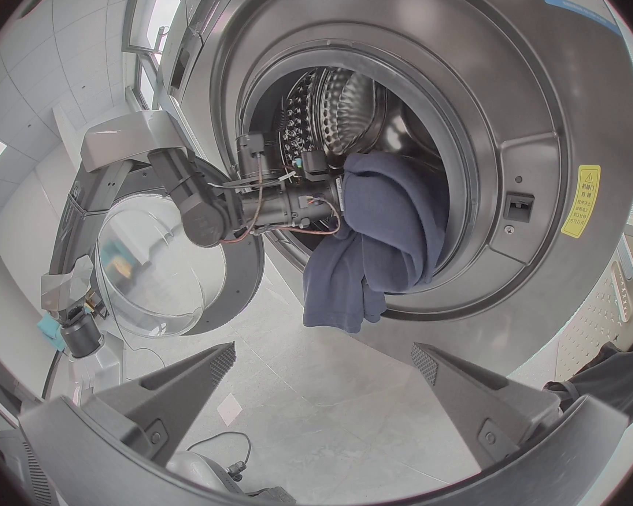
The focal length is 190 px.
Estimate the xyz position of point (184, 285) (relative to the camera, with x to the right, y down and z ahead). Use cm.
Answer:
(-28.8, 7.2, 36.1)

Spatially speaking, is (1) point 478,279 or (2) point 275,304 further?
(2) point 275,304

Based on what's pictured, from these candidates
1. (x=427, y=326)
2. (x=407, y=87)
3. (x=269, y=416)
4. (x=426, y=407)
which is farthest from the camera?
(x=269, y=416)

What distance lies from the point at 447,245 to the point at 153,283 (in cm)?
51.4

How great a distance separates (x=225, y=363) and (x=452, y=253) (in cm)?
19.9

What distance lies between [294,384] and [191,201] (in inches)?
21.59

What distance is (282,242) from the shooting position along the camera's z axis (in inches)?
16.14

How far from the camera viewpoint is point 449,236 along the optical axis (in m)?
0.151

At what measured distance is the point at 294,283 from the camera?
521 mm

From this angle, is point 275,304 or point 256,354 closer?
point 256,354

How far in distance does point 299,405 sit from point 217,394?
0.325m

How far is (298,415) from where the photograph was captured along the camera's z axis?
41.8cm

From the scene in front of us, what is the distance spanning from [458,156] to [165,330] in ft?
1.765

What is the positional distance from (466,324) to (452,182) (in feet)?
0.619

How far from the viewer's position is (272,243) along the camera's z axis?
42.6 cm

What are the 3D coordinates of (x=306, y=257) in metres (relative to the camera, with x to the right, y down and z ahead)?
(-0.020, 0.008, 0.384)

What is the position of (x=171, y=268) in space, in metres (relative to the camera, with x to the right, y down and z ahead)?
(-0.293, 0.032, 0.329)

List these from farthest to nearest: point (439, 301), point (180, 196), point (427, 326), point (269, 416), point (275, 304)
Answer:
point (275, 304), point (269, 416), point (427, 326), point (439, 301), point (180, 196)

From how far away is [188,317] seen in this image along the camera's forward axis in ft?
1.240

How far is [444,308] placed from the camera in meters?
0.214

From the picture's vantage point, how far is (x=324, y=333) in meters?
0.597

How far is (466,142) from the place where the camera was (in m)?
0.095

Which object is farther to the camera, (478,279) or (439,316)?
(439,316)
